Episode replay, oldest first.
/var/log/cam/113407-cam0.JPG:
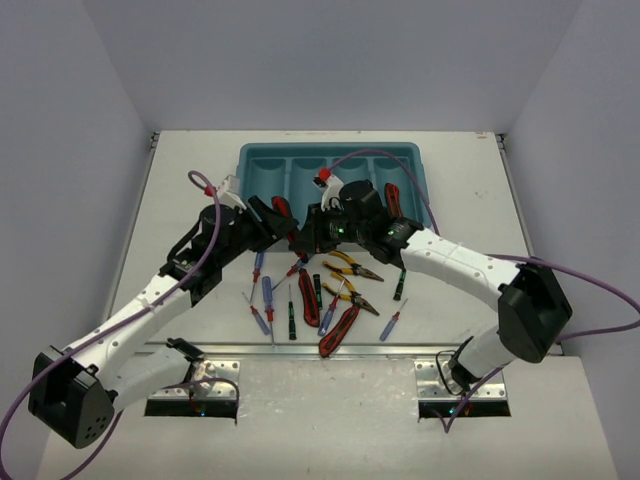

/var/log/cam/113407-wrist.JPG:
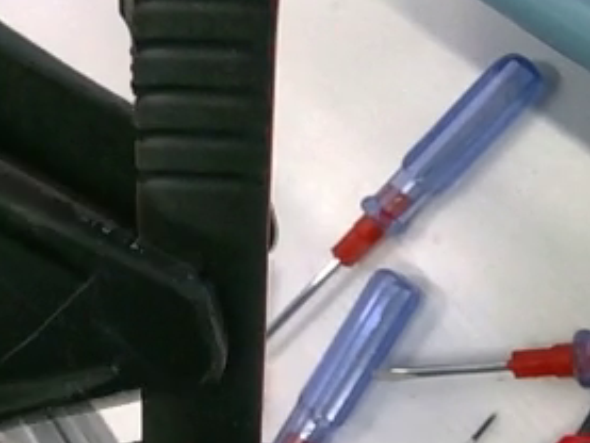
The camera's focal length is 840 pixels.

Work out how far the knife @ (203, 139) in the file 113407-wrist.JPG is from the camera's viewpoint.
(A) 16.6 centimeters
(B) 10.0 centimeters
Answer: (B) 10.0 centimeters
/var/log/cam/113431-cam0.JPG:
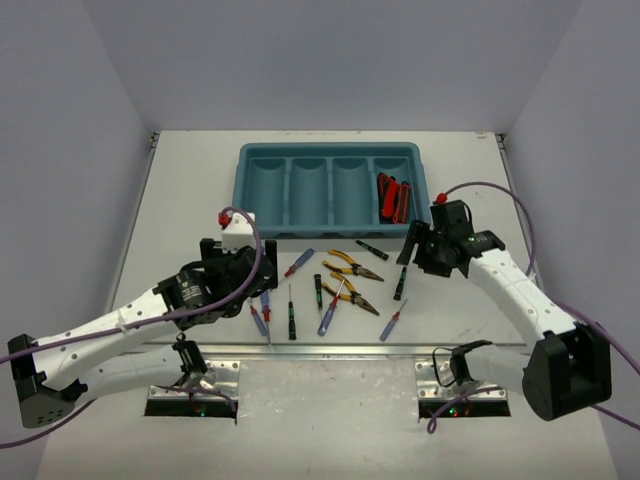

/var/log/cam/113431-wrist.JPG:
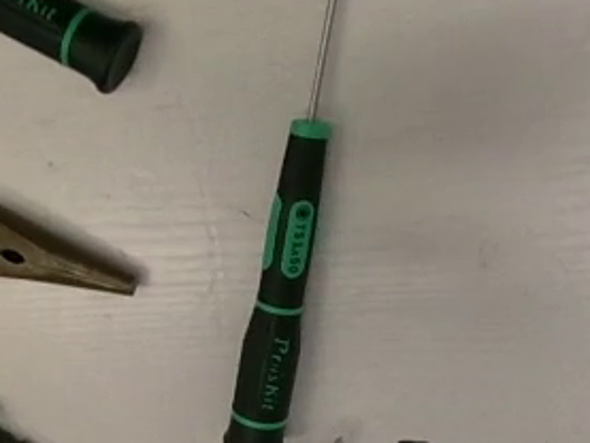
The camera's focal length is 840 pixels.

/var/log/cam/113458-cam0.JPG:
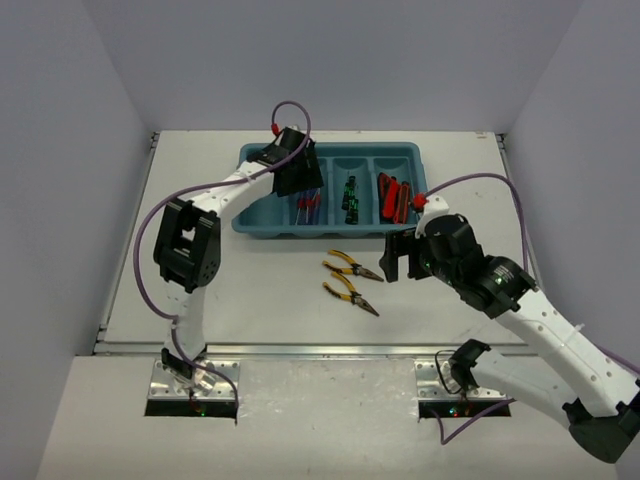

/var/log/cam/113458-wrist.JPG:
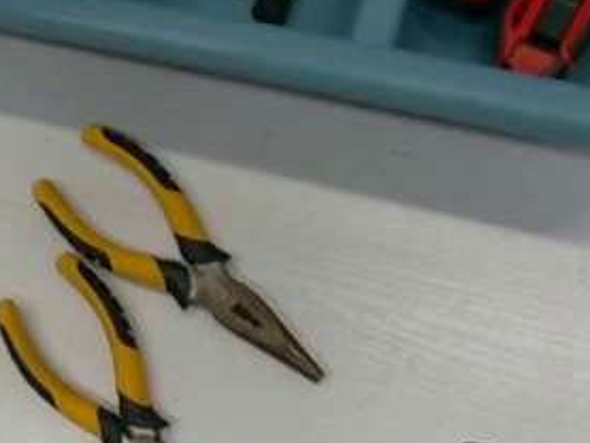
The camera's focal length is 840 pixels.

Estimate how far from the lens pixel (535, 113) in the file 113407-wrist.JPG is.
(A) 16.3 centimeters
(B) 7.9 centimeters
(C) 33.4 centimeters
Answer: (C) 33.4 centimeters
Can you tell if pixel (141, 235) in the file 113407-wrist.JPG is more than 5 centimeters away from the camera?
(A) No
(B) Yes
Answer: (B) Yes
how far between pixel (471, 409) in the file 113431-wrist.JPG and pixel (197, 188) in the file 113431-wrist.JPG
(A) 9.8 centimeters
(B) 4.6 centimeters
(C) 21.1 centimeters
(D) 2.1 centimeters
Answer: (A) 9.8 centimeters
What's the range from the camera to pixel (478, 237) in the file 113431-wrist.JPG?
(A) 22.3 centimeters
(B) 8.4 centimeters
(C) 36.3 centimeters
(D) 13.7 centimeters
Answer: (A) 22.3 centimeters
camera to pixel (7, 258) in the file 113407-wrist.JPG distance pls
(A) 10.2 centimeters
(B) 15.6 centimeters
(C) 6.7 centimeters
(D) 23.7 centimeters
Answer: (A) 10.2 centimeters
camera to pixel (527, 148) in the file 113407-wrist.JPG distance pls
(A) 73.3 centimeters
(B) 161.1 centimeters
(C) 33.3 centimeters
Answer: (C) 33.3 centimeters
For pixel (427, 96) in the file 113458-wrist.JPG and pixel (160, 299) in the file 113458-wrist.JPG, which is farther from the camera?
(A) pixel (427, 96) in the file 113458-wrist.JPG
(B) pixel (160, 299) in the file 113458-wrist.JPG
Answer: (B) pixel (160, 299) in the file 113458-wrist.JPG
